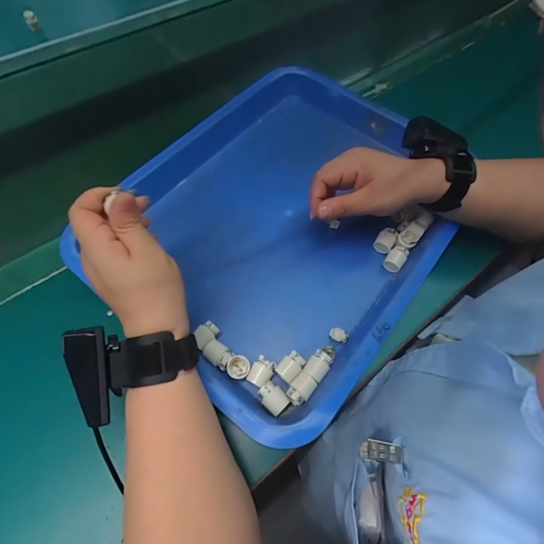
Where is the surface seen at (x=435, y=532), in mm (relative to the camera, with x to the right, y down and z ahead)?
(85, 136, 164)

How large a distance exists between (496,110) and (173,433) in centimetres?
99.6

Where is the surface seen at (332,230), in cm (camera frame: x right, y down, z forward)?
(7.4, -5.1, 38.4)

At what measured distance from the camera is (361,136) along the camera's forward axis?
47.2 centimetres

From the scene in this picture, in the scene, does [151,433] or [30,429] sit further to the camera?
[30,429]

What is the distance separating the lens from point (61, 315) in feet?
1.21

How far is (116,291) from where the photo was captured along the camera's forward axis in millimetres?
222

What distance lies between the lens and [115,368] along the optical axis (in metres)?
0.23

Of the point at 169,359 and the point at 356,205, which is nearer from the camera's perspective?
the point at 169,359

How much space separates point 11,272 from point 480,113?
38.97 inches

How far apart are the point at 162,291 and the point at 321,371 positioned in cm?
16.6

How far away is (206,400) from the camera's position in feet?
0.83

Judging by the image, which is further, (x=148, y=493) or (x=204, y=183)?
(x=204, y=183)

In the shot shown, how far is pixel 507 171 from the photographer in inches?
12.91

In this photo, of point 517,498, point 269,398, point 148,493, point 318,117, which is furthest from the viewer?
point 318,117

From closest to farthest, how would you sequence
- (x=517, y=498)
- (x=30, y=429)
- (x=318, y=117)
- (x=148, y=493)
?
(x=517, y=498), (x=148, y=493), (x=30, y=429), (x=318, y=117)

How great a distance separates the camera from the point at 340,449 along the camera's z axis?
13.93 inches

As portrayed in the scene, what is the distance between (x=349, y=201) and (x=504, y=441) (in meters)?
0.22

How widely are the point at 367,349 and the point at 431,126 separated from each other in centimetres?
24.8

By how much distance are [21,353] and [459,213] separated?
50.5cm

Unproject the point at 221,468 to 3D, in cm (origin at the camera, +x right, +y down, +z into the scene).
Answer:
(-3.7, 14.4, 23.0)

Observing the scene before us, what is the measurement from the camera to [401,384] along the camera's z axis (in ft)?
0.85

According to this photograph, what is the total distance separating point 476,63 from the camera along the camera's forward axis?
69.7 cm
